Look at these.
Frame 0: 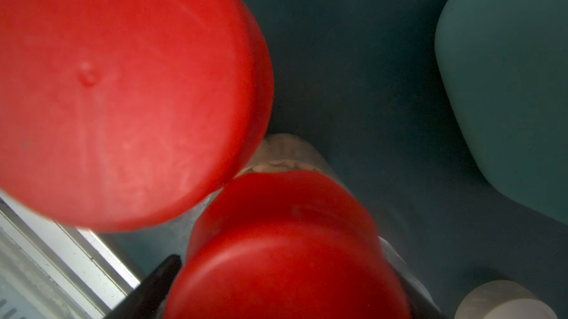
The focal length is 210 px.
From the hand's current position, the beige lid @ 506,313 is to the right.
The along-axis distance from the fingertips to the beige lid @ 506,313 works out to 0.05 m.
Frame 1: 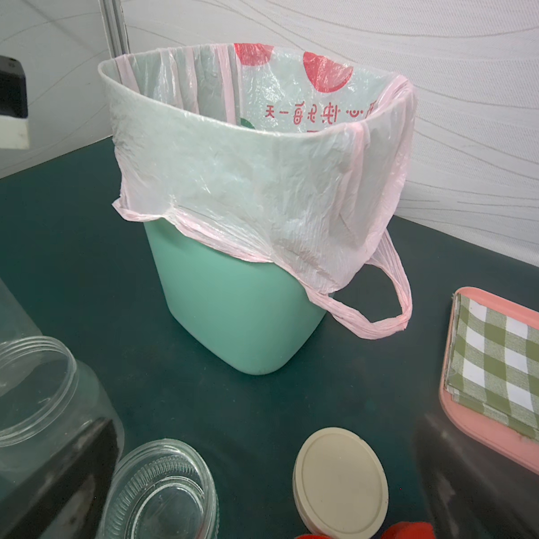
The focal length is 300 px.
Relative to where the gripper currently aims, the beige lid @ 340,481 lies 0.07 m to the right and 0.19 m down.
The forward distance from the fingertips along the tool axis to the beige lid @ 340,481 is 0.10 m.
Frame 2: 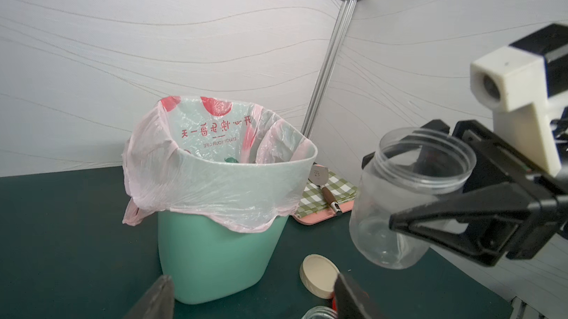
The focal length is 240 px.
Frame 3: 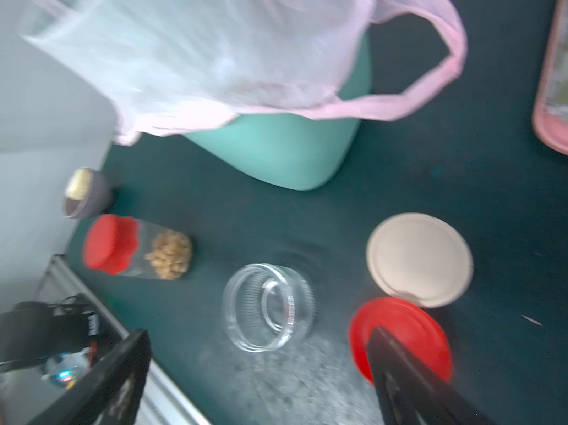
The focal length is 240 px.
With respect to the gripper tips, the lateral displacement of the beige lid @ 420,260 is 0.15 m to the right.
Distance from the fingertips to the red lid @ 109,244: 0.26 m.
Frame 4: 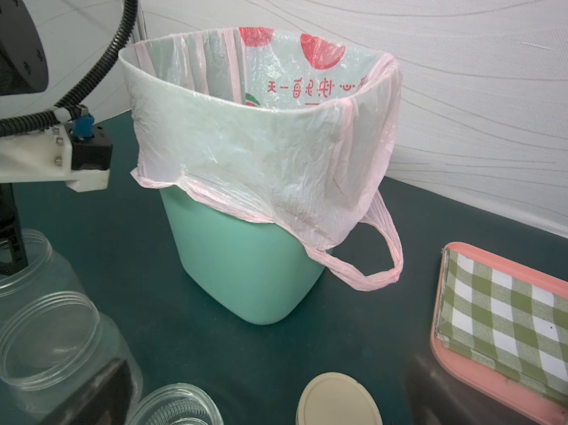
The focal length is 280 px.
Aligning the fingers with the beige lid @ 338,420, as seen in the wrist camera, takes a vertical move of 0.20 m down.
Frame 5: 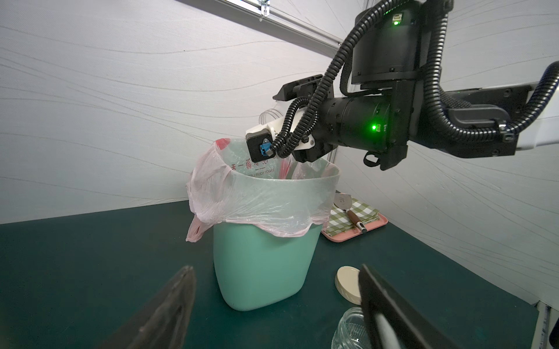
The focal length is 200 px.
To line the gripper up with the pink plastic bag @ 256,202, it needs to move 0.03 m to the left.
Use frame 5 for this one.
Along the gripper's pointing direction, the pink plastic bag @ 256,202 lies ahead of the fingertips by 0.16 m.
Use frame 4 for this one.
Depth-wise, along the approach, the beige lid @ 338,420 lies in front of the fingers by 0.10 m.
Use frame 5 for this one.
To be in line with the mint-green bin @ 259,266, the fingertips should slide 0.03 m to the left.
